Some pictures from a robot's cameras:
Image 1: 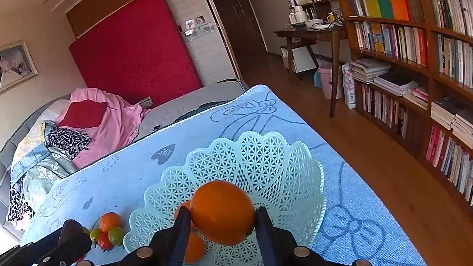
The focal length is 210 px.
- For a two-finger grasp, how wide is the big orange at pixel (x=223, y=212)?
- roughly 41 mm
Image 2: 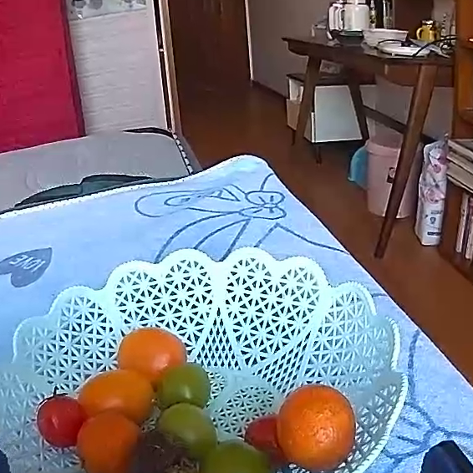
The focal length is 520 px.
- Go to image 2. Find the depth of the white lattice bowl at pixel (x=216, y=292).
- Depth: 341 mm.
